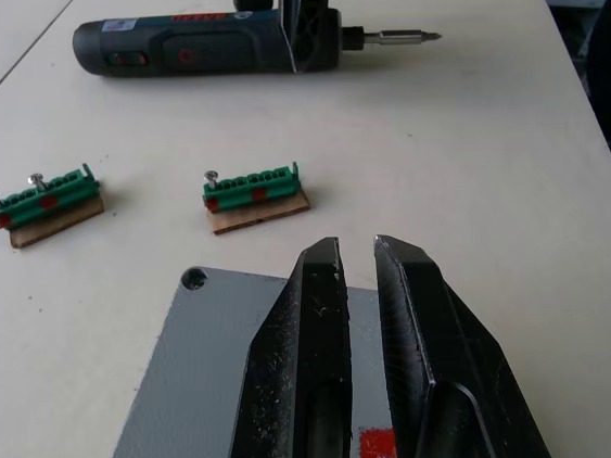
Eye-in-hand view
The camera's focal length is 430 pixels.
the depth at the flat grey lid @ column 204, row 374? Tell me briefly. Maybe 0.12 metres.
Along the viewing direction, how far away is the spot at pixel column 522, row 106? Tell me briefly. Approximately 0.26 metres.
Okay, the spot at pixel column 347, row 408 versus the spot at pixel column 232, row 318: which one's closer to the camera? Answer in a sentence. The spot at pixel column 347, row 408 is nearer.
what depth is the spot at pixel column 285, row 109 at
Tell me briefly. Maybe 0.26 metres.
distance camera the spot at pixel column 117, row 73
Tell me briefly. Depth: 0.28 metres.
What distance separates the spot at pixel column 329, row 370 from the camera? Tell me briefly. Maybe 0.06 metres.
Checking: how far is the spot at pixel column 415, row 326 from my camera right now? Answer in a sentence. I'd say 0.07 metres.
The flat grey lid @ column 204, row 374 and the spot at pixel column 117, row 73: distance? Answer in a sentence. They're about 0.24 metres apart.
